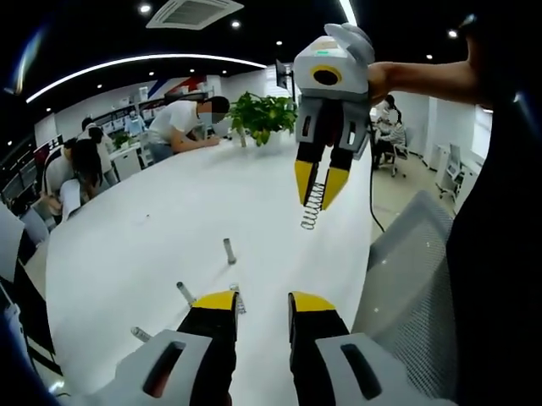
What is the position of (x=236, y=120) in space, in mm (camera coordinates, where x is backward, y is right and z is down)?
(-820, -155, -463)

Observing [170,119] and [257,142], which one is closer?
[257,142]

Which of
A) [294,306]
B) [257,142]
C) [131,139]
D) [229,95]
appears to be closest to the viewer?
[294,306]

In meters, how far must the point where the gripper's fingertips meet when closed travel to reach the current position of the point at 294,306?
0.032

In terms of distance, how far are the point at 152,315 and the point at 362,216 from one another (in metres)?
0.514

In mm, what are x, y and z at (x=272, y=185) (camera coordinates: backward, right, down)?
(-581, 17, -84)

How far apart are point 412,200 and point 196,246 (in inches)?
17.60

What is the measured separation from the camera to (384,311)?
0.208 metres

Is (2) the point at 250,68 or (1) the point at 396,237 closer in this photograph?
(1) the point at 396,237

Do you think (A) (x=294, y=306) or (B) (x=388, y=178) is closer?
(A) (x=294, y=306)

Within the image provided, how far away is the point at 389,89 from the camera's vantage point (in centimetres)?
16.2

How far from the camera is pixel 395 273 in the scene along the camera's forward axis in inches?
9.44

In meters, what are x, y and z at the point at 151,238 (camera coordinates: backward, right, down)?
(-0.385, -0.295, 0.068)

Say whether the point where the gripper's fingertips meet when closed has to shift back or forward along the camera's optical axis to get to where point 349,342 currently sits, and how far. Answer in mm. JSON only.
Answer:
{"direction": "back", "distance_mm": 64}

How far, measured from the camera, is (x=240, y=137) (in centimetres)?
98.8

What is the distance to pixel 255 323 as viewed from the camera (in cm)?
22.2

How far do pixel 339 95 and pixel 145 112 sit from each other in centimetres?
597.6

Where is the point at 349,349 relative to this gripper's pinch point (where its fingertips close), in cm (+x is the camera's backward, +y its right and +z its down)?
(6.6, 2.9, -0.3)

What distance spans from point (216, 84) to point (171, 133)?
6.365m

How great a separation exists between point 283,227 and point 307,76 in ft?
1.047

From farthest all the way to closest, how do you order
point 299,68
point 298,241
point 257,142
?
1. point 257,142
2. point 298,241
3. point 299,68

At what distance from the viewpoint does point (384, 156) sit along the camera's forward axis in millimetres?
2969

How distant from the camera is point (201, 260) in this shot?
328 millimetres

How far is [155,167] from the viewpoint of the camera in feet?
2.940

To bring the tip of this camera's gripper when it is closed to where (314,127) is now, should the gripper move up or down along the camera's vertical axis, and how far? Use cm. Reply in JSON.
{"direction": "up", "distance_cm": 15.0}

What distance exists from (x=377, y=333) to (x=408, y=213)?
0.216 meters

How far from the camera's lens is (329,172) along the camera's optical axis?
17.1 cm
